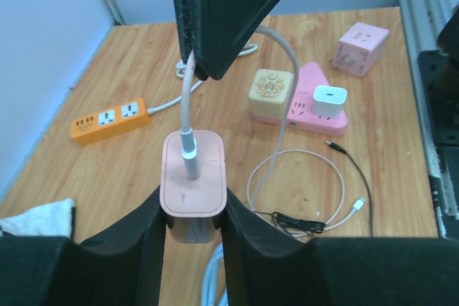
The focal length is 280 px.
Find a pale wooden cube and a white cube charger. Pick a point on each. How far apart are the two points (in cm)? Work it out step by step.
Pale wooden cube: pixel (270, 86), depth ≈ 41.0 cm
White cube charger: pixel (328, 101), depth ≈ 39.1 cm
Difference in the image plane ≈ 8.2 cm
Depth difference = 41.0 − 39.1 = 1.9 cm
Straight-line distance = √(difference in the image plane² + depth difference²) = √(8.2² + 1.9²) = 8.4 cm
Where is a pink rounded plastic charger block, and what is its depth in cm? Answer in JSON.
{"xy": [196, 188], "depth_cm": 11.3}
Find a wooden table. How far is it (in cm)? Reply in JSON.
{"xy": [125, 172], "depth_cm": 50.0}
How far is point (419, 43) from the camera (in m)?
0.502
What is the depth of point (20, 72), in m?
0.575
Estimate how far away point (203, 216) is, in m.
0.107
